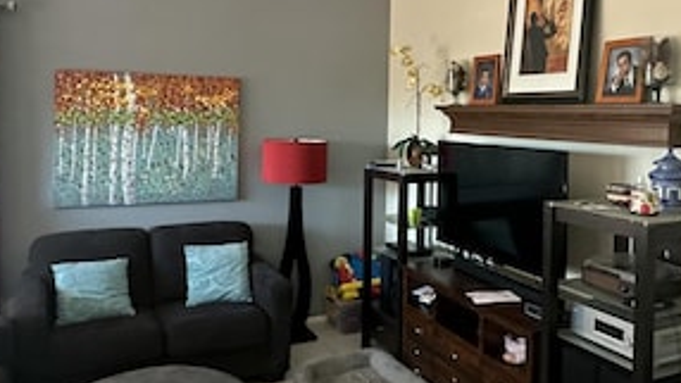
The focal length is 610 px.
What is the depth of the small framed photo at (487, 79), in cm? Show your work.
Endpoints: (485, 54), (484, 103)
True size ≈ 29.1 cm
Size in pixels = √((485 - 484)² + (103 - 54)²) = 49 px
Depth = focal length × true size / size in pixels = 610 × 29.1 / 49 = 362.3 cm
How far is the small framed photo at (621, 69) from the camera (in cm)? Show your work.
Endpoints: (625, 38), (625, 103)
True size ≈ 29.0 cm
Size in pixels = 103 - 38 = 65 px
Depth = focal length × true size / size in pixels = 610 × 29.0 / 65 = 272.2 cm
